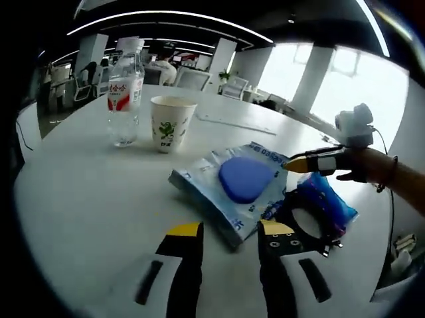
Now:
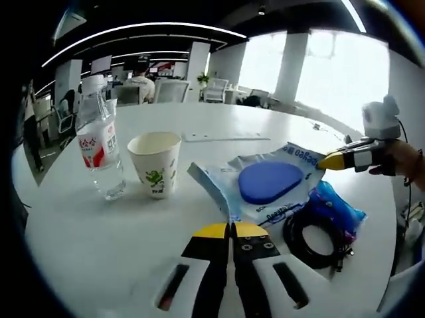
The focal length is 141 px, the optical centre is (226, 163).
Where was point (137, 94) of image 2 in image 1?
[157, 77]
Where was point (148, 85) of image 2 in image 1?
[170, 70]
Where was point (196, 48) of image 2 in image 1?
[223, 45]
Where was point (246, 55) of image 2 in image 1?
[270, 60]
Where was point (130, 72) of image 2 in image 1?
[154, 56]
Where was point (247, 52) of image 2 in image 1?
[271, 57]
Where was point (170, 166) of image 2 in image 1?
[183, 123]
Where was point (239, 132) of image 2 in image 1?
[249, 123]
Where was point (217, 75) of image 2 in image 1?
[238, 74]
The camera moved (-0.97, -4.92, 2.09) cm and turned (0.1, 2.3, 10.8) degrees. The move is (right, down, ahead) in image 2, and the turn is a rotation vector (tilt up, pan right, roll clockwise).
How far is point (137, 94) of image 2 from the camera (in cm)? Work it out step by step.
In image 1: (157, 77)
Lens distortion: too large to triangulate
Depth by eye: about 151.4 cm
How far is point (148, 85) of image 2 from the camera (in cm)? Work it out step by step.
In image 1: (170, 70)
Lens distortion: too large to triangulate
Depth by eye: about 152.5 cm
